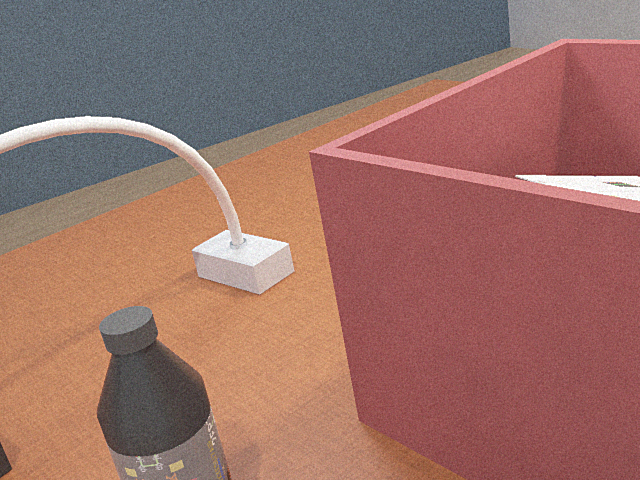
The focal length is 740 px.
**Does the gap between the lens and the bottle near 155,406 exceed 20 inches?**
nope

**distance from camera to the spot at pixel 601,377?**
14.8 inches

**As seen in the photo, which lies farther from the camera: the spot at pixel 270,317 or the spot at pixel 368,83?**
the spot at pixel 368,83

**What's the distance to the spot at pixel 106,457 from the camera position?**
23.1 inches

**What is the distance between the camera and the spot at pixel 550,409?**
16.3 inches

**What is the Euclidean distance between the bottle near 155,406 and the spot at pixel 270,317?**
13.2 inches

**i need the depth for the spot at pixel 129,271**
35.5 inches

